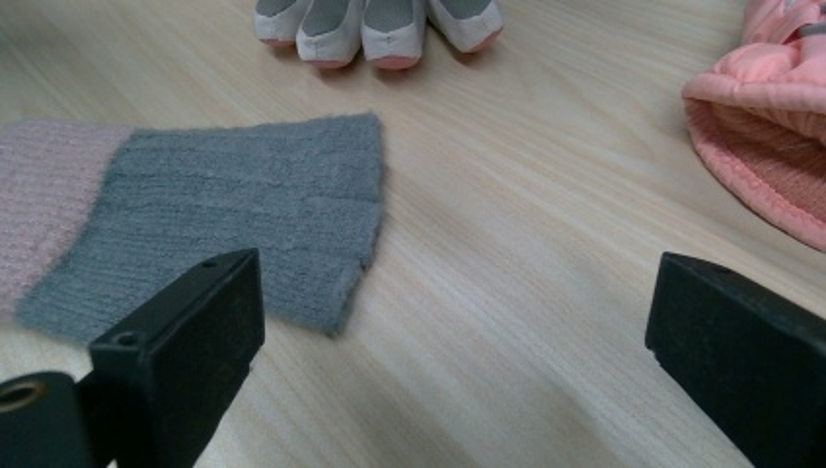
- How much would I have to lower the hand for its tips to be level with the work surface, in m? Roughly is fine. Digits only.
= 0.03
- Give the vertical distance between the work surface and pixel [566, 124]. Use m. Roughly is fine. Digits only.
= 0.00
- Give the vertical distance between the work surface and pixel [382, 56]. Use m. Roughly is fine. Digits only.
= 0.02
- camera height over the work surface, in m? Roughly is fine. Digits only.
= 0.13
